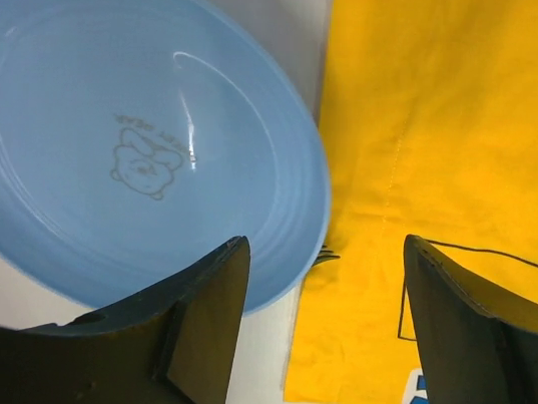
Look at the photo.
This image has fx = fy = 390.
Viewed in portrait after an anticlockwise quarter-turn, does the yellow cloth @ (479, 125) lie toward the bottom or top?
top
Would the test x < width / 2 evaluate to true for the yellow cloth @ (479, 125)?
no
